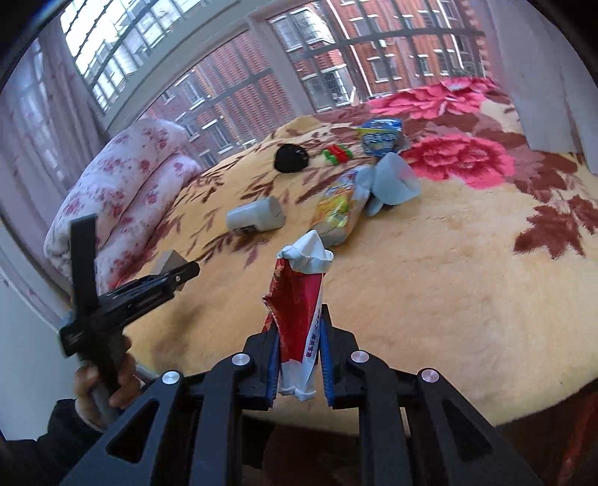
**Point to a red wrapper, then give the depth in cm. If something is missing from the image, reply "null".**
column 299, row 295, 10.4 cm

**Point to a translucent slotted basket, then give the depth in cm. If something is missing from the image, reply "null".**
null

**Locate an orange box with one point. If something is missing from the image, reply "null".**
null

